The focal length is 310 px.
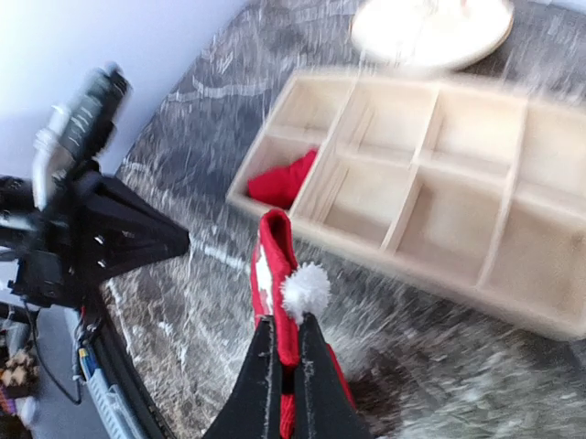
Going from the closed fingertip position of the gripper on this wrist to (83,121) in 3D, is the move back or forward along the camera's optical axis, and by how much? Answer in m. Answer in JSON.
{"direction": "forward", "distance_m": 0.070}

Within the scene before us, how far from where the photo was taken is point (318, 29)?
1.373ft

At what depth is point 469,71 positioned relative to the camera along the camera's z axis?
266 mm

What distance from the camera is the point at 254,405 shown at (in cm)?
4.7

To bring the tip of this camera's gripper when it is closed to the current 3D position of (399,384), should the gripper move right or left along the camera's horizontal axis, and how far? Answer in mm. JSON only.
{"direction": "right", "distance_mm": 87}

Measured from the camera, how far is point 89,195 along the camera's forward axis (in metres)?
0.18

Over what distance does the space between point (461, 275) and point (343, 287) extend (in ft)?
0.32

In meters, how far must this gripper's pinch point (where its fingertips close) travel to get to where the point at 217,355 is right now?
0.25

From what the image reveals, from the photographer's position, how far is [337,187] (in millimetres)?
289

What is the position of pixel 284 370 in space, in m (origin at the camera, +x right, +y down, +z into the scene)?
(0.000, 0.032, 0.062)

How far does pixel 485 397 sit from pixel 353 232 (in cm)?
17.6

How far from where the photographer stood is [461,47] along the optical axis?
266mm

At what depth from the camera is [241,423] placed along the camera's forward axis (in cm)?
4.2

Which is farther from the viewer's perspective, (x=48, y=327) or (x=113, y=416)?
(x=48, y=327)

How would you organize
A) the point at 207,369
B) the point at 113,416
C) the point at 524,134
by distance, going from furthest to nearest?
the point at 113,416 → the point at 207,369 → the point at 524,134

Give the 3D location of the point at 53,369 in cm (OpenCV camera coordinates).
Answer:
(-47.4, 30.6, 47.5)

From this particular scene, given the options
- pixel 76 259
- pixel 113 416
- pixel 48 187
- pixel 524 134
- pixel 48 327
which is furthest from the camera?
pixel 48 327

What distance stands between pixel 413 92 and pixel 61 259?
0.987 feet

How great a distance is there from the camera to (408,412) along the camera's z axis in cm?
19.3

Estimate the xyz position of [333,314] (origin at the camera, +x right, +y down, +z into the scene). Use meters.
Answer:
(0.042, 0.080, 0.256)

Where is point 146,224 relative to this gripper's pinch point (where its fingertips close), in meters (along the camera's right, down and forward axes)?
(-0.095, -0.027, 0.121)

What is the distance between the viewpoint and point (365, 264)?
25.7 cm

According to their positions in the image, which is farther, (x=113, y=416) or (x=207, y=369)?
(x=113, y=416)

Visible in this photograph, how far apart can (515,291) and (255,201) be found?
235 mm

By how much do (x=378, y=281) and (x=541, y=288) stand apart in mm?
133

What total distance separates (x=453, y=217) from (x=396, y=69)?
0.18 meters

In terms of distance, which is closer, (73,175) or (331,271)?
(73,175)
